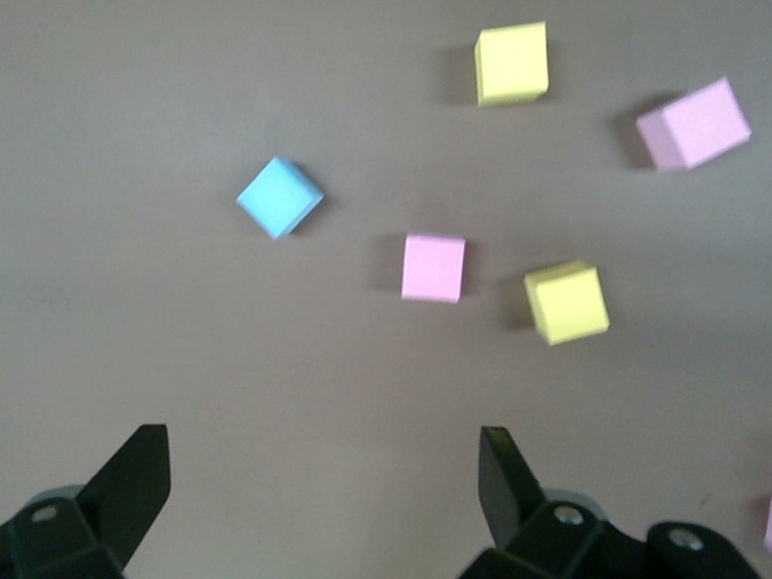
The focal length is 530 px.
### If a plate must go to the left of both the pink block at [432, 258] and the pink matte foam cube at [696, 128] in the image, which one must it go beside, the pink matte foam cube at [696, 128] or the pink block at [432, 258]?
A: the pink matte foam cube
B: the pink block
B

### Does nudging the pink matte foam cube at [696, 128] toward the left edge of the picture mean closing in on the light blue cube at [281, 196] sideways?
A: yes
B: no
A

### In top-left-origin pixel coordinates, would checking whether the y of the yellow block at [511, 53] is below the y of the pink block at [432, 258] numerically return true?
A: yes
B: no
A

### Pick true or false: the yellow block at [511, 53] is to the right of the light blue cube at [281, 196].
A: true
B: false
A

